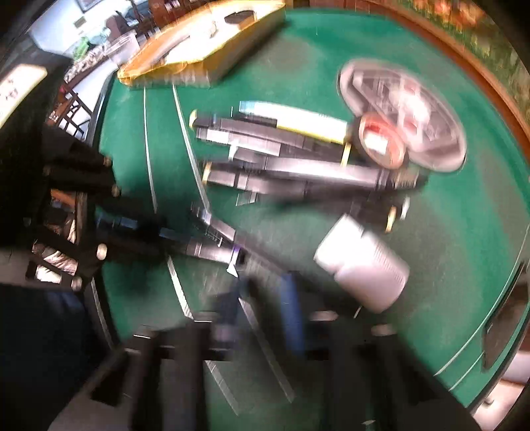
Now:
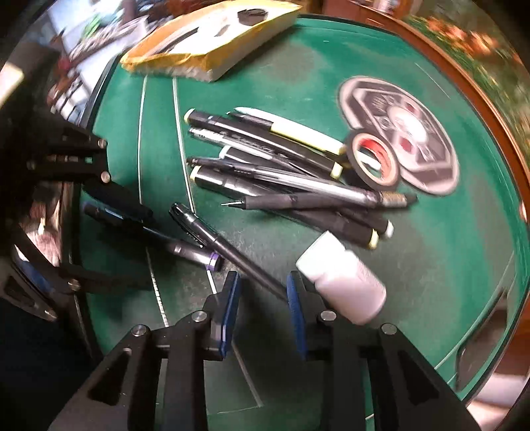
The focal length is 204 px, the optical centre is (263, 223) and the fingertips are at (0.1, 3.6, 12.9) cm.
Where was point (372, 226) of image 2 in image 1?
[386, 209]
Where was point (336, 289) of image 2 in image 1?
[356, 277]
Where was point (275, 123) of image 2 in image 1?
[278, 120]
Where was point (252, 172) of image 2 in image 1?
[262, 171]
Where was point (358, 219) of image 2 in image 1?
[371, 204]
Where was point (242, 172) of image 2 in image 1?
[253, 171]
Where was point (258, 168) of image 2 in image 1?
[268, 166]
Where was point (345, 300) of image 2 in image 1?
[366, 288]
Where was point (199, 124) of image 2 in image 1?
[204, 128]
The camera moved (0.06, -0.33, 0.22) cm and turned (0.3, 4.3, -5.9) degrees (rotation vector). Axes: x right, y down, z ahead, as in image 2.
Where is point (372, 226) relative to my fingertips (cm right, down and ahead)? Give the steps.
Same point in image 1: (386, 209)
Lens distortion: too large to triangulate
Depth ≈ 14.7 cm
Right of the camera ≈ 8.7 cm
Down from the camera ≈ 0.2 cm
Offset = (right, down, depth) - fingertips = (8.7, 0.2, 14.7) - (0.1, 3.6, 12.9) = (8.6, -3.4, 1.8) cm
Would the fingertips close on that exact spot? no
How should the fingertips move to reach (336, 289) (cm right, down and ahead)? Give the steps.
Same point in image 1: (356, 277)
Lens distortion: too large to triangulate
Depth ≈ 11.7 cm
Right of the camera ≈ 4.5 cm
Down from the camera ≈ 4.1 cm
Offset = (right, down, depth) - fingertips = (4.5, 4.1, 11.7) - (0.1, 3.6, 12.9) = (4.4, 0.5, -1.2) cm
Would the fingertips close on that exact spot? maybe
